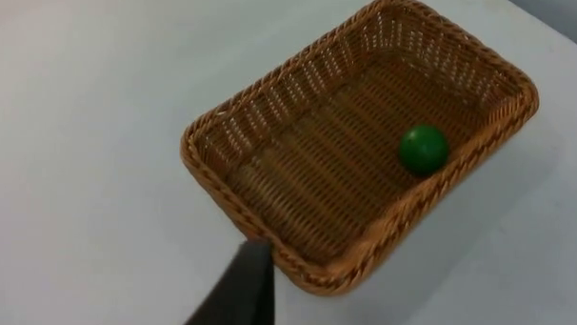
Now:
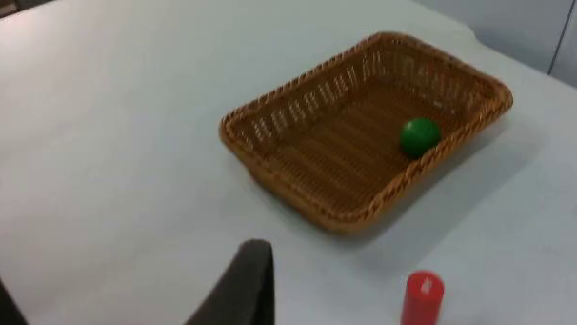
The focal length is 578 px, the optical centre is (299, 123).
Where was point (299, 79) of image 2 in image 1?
[282, 69]
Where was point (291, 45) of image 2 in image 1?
out of view
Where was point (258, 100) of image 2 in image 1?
[231, 100]
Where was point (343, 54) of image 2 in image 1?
[337, 30]
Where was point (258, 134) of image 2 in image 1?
[231, 140]
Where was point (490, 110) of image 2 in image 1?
[511, 117]
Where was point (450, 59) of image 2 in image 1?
[467, 39]
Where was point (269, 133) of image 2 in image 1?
[245, 137]
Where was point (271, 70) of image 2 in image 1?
[252, 33]
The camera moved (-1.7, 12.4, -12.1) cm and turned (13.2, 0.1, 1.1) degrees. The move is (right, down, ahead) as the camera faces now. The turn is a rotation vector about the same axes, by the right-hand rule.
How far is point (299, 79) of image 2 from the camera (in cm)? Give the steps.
In image 1: (282, 69)
Lens distortion: small
Without the rotation = (282, 69) rotated by (-13.2, -0.1, -1.1) degrees = (281, 203)
Shift in y = 203 - 79 = 124 px
Pixels from centre = 203 - 123 = 80 px
Depth = (focal length × move down - pixels from centre × move ahead) / shift = (578 × 12.4 - 80 × (-12.1)) / 124 = (7167.2 - (-968)) / 124 = 8135.2 / 124 = 65.6 cm
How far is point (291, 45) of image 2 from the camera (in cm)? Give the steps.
In image 1: out of view, so can't triangulate
Estimated depth ≈ 82.9 cm
